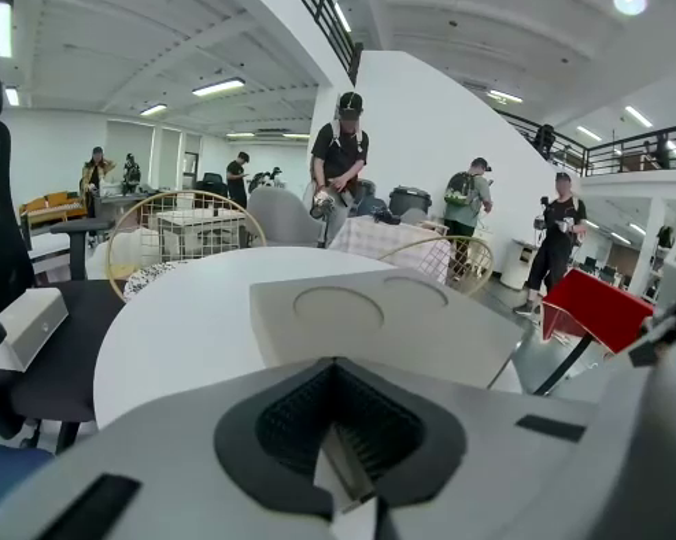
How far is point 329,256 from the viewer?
452 mm

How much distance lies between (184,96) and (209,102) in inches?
21.76

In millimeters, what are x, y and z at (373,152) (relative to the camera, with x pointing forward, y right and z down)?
(3228, 623, -2013)

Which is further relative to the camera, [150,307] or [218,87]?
[218,87]

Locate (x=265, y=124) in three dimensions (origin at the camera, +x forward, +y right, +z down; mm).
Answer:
(4363, -1831, -3685)

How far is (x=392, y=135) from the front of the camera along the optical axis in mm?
3062

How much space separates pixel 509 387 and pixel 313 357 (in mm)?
208

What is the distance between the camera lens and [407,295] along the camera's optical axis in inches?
8.82

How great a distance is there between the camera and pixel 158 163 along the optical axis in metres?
4.00

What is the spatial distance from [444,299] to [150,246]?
6.594ft

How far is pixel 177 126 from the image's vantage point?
12.406ft

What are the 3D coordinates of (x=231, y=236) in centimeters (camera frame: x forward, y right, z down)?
(180.2, -100.8, -31.0)

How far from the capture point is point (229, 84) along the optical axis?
2.16 meters

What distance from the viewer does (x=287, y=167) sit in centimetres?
484.9

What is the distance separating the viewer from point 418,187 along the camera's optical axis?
3.17m

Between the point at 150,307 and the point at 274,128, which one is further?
the point at 274,128

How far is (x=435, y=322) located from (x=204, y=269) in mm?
331

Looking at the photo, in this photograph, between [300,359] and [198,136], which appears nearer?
[300,359]

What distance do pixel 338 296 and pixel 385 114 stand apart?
3.98m

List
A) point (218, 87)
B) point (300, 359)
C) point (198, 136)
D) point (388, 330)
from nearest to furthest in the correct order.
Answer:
1. point (300, 359)
2. point (388, 330)
3. point (218, 87)
4. point (198, 136)

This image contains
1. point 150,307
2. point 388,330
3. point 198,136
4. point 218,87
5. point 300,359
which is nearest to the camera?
point 300,359

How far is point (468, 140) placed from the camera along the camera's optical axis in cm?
275.5

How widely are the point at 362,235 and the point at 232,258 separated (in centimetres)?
92.7
